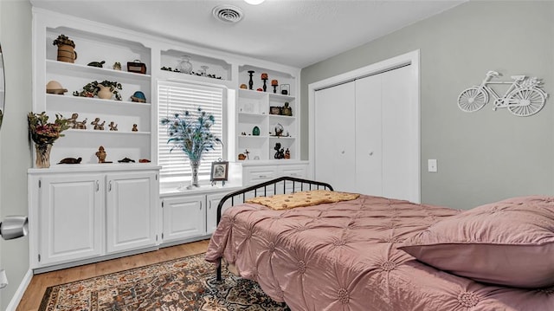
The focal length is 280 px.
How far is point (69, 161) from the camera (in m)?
3.02
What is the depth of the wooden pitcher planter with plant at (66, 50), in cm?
301.4
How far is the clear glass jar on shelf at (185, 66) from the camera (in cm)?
380.7
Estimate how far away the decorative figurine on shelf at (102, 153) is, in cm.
323.6
